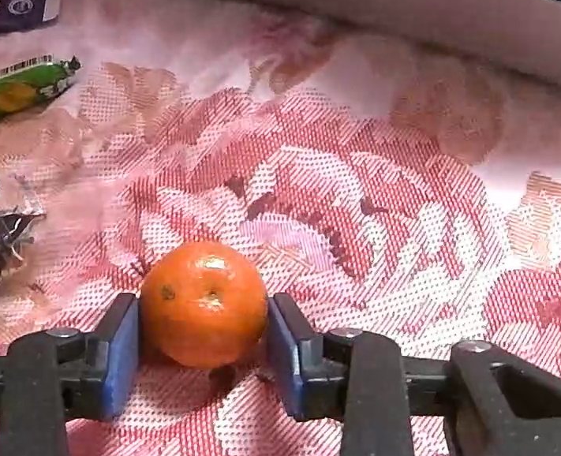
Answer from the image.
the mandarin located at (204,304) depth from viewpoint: 13.4 cm
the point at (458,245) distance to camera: 17.4 cm
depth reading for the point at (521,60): 19.2 cm
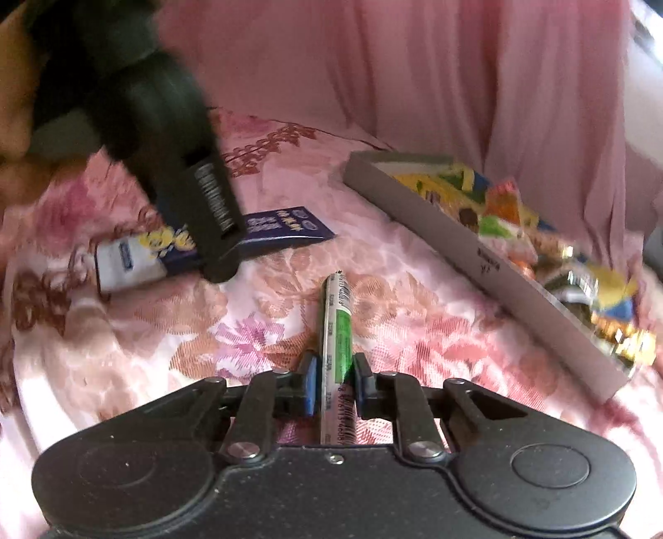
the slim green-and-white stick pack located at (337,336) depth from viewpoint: 14.0 cm
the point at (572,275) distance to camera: 22.9 cm
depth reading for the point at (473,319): 21.9 cm
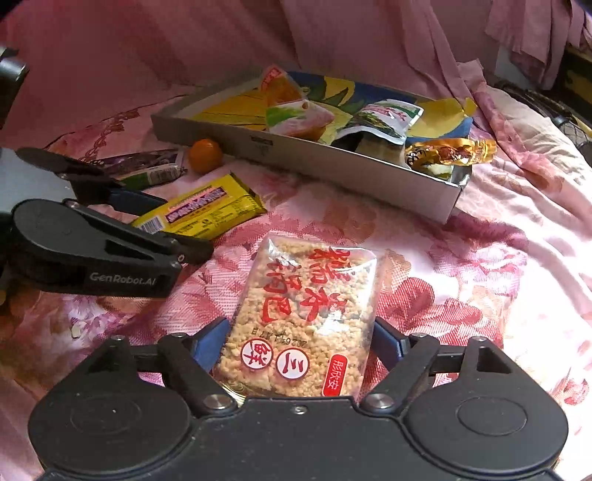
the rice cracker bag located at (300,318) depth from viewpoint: 12.5 cm
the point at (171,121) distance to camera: 26.6 cm
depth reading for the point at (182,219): 19.5 cm
